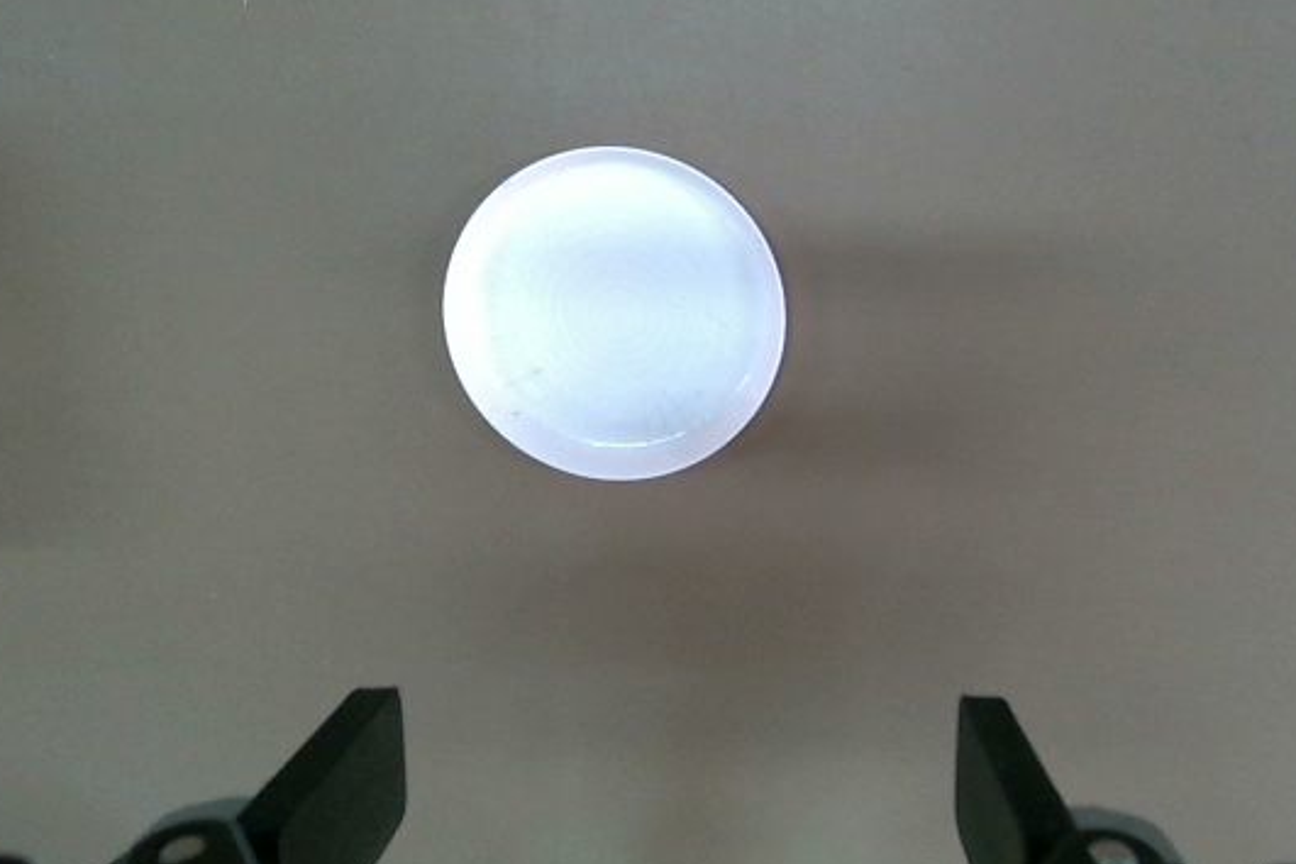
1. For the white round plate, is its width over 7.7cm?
yes
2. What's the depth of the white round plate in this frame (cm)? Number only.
52.6
